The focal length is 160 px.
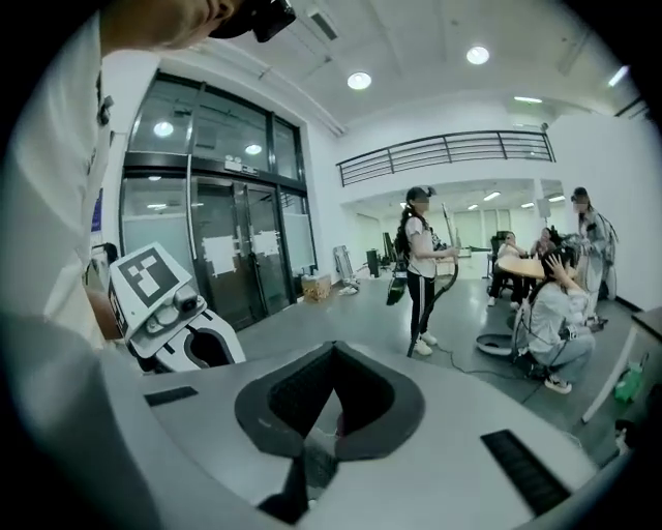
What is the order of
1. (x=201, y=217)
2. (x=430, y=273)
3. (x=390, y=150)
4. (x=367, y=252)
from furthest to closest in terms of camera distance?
(x=367, y=252) > (x=390, y=150) > (x=201, y=217) > (x=430, y=273)

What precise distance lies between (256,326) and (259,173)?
2.767 m

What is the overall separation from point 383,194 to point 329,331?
3754 millimetres

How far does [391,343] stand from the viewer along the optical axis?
172.1 centimetres

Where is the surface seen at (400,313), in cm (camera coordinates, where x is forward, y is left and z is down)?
(243.0, -112.7, 81.9)

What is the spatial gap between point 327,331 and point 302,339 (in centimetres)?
37.0

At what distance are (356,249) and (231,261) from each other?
4.032m

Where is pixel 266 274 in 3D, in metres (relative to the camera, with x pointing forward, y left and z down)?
(2.785, 1.252, 0.200)

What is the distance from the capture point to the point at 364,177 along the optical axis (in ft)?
13.790

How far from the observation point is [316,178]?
3.607 m

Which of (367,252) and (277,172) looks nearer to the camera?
(277,172)

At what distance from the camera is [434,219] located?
691.6cm

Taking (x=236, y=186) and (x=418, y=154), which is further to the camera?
(x=418, y=154)

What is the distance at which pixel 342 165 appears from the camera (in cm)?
441.2

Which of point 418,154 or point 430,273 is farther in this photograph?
point 418,154

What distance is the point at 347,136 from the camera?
4152 mm

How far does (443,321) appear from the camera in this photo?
1921mm

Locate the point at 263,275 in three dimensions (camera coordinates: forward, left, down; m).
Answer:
(2.721, 1.286, 0.215)

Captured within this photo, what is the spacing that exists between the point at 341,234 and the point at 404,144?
313.9cm

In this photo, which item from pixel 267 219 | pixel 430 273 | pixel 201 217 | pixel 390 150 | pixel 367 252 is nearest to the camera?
pixel 430 273

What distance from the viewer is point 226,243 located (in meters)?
2.158

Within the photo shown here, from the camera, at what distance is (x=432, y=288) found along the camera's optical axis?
51.47 inches

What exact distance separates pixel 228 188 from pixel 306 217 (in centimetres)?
196.5
